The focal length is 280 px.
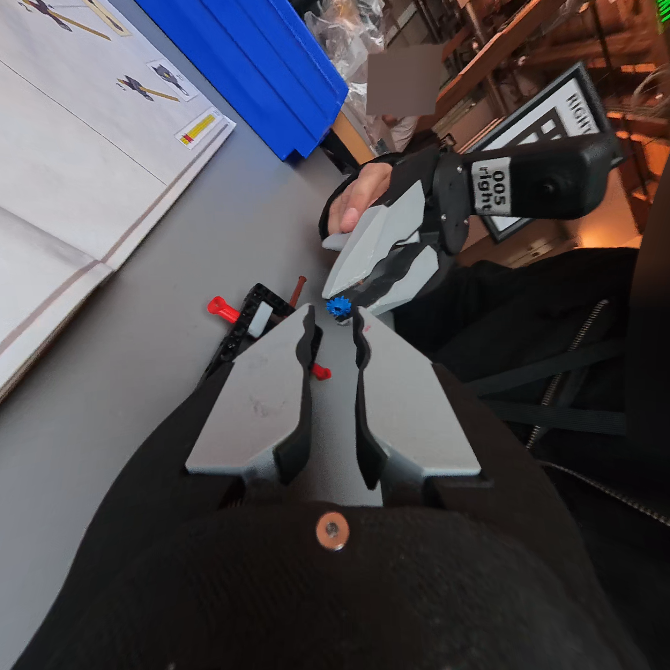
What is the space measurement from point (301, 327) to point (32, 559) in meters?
0.10

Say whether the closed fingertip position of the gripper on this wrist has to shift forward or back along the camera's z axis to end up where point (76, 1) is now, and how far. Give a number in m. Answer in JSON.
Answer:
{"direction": "forward", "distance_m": 0.056}

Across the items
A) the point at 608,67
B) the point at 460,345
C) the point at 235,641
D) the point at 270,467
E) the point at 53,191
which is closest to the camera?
the point at 235,641

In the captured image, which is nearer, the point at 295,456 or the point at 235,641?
the point at 235,641

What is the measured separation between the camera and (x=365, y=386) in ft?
0.28

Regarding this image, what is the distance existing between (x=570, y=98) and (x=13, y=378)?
3.205 ft

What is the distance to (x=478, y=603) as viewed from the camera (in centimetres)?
4.2

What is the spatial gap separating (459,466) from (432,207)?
18.2cm

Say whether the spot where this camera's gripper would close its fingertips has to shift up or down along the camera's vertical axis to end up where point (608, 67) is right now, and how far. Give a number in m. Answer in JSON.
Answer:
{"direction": "up", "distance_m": 3.182}

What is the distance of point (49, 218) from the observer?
0.12 metres

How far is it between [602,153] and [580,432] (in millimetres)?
194

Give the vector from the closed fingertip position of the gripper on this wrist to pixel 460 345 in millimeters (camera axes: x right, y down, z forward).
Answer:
(150, 27, 184)

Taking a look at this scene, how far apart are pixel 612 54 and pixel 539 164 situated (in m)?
5.48

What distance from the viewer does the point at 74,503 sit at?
92 mm

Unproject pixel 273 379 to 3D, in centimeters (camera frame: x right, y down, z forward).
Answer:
(-1.9, 1.4, 8.7)

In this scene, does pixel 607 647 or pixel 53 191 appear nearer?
pixel 607 647

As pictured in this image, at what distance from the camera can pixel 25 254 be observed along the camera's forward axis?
104 mm

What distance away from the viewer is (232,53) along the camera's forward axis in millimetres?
299

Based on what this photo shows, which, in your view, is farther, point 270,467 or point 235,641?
point 270,467

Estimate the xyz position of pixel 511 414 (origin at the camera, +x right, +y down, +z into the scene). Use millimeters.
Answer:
(158, 71, 252)

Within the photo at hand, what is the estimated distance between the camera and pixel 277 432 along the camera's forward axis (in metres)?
0.07

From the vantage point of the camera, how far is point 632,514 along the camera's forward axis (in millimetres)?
181

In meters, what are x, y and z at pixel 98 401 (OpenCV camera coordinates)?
(-0.092, 0.026, 0.109)

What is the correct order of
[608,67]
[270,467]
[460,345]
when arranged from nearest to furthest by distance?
[270,467], [460,345], [608,67]

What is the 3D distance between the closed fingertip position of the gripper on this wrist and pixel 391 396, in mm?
80

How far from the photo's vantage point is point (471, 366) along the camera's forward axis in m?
0.31

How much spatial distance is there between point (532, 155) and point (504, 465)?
19.7cm
